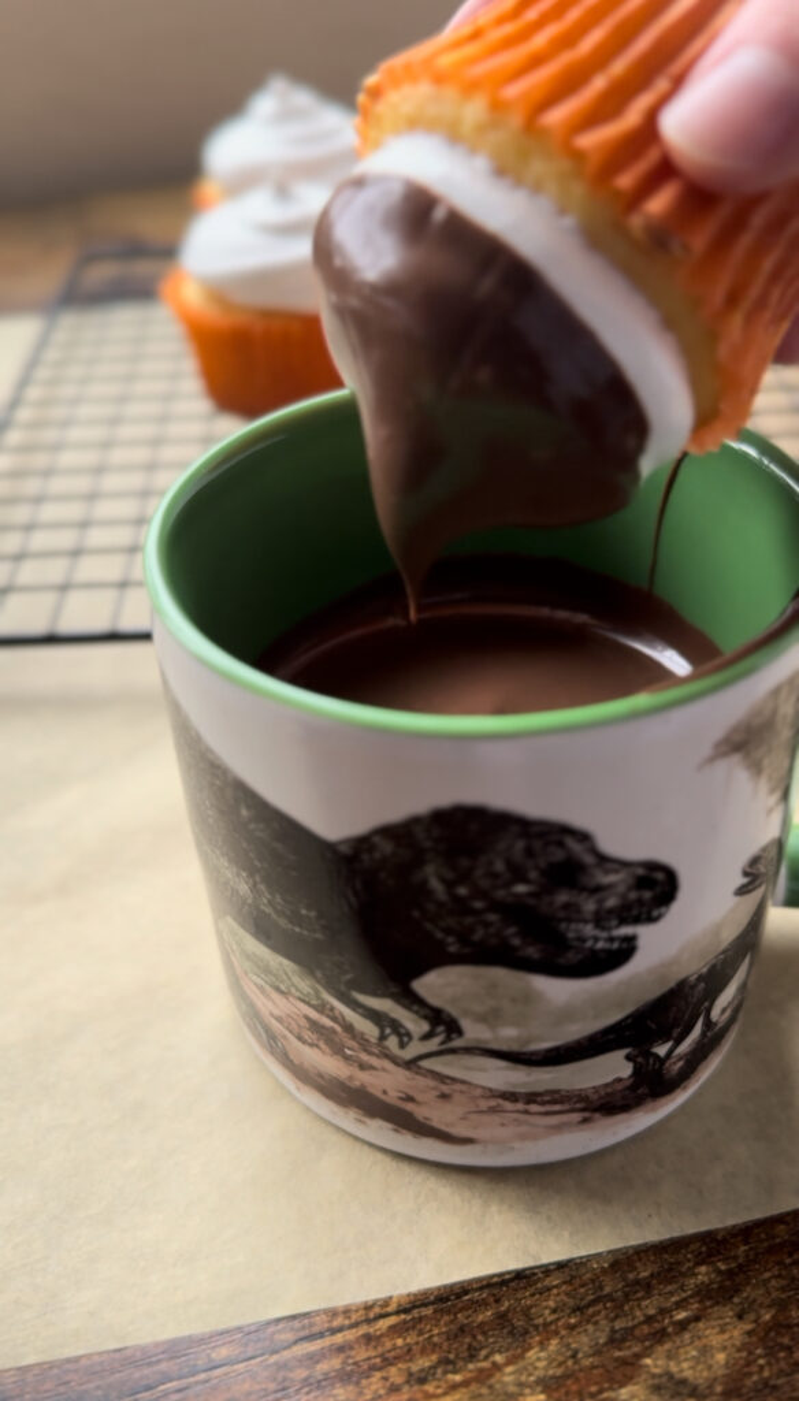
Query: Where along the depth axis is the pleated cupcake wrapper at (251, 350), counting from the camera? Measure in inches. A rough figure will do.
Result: about 20in
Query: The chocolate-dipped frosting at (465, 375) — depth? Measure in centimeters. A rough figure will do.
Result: about 24cm
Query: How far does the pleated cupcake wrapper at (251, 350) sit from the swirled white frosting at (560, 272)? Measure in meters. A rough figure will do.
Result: about 0.28m
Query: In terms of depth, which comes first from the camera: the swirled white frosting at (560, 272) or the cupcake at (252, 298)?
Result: the swirled white frosting
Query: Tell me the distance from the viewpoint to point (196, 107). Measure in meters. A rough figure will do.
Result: about 0.65m
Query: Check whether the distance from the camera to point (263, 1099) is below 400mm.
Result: yep
